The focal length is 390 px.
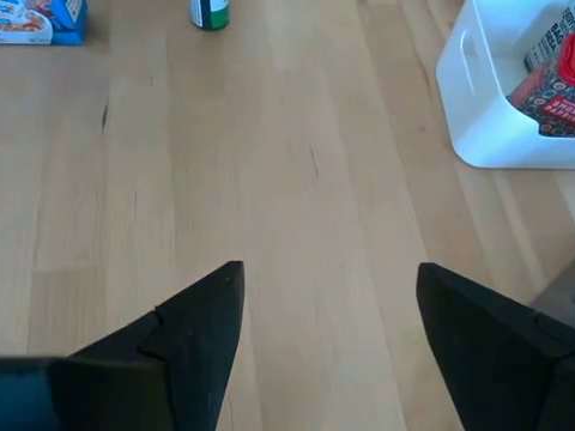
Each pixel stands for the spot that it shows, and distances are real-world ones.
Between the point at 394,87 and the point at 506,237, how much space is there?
0.539ft

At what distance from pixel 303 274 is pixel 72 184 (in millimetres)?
184

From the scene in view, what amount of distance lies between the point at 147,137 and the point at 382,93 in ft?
0.68

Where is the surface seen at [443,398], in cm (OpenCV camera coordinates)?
(10.7, 12.5, 26.3)

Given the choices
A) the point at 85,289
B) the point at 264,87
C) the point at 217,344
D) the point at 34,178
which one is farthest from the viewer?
the point at 264,87

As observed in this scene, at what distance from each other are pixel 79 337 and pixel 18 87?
8.26 inches

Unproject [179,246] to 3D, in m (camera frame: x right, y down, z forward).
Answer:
(-0.078, 0.022, 0.284)

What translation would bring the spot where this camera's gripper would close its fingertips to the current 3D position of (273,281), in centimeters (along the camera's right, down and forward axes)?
(-2.3, 3.0, 17.2)

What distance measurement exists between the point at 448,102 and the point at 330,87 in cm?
10.7

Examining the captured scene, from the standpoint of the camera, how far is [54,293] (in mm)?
264

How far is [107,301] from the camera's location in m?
0.27

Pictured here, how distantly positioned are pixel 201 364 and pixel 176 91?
301mm

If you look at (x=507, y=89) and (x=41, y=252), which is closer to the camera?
(x=41, y=252)

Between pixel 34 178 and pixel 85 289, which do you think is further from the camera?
pixel 34 178

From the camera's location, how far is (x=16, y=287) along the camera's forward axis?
0.863 feet

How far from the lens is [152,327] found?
6.9 centimetres

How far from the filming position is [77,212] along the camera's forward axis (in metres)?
0.29

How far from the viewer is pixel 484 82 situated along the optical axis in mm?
283

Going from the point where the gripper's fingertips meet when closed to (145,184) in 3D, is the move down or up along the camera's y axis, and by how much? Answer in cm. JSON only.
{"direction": "up", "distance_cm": 4.1}

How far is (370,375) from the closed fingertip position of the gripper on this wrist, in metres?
0.18

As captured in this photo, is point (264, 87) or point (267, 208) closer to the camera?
point (267, 208)

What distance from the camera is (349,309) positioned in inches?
10.98

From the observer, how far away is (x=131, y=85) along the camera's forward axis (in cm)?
33.0

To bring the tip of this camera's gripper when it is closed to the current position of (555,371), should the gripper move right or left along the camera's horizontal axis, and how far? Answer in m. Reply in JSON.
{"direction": "right", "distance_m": 0.026}

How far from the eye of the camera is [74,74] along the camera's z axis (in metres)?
0.33

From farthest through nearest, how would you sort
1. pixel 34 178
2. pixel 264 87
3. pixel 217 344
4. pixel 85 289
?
pixel 264 87 > pixel 34 178 > pixel 85 289 > pixel 217 344

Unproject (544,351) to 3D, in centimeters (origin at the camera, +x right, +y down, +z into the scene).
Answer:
(4.1, 2.1, 6.0)
